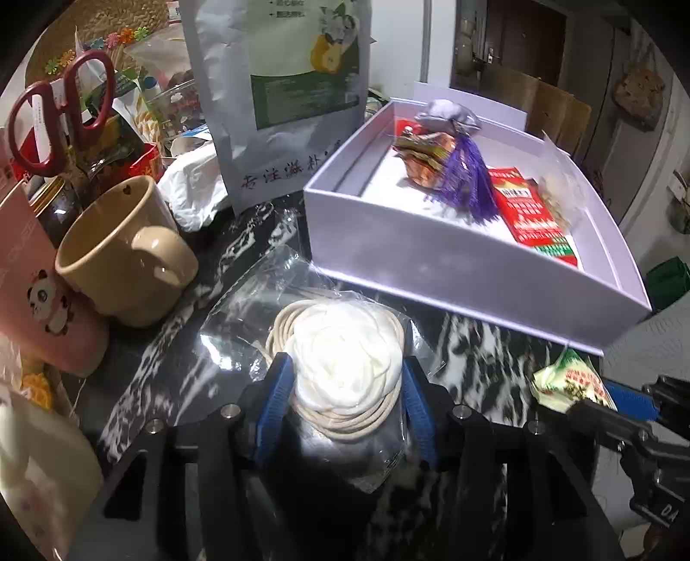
Query: In this picture, how far from the camera is the surface at (315, 228)? Use a full sentence.
Result: The distance between the lens and the surface at (315, 228) is 13.5cm.
Query: What depth does the camera see the surface at (175, 476) at? Use a full sentence.
Result: The surface at (175, 476) sits 5.2cm from the camera.
Query: Find the distance between the surface at (230, 99) and the camera. Use a full sentence.
Result: The surface at (230, 99) has a depth from the camera of 13.1cm.
